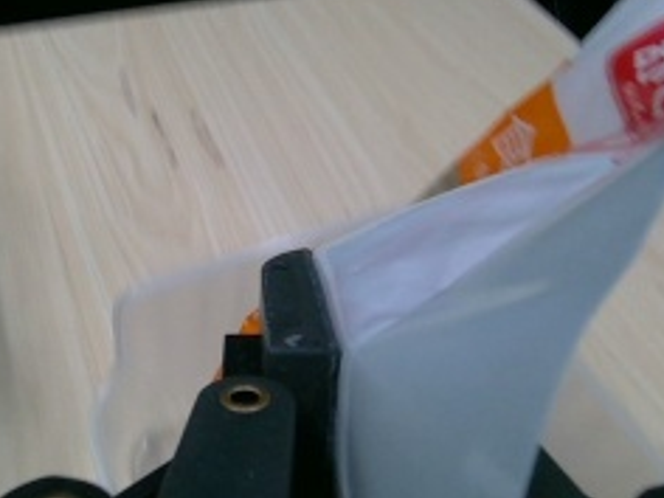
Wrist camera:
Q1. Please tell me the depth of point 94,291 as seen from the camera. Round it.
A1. 0.28 m

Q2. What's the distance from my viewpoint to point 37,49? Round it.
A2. 0.39 m

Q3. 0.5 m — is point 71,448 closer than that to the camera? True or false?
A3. true

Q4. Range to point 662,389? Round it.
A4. 0.31 m

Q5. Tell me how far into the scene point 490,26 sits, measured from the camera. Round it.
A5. 0.50 m

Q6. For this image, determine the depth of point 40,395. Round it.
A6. 0.25 m

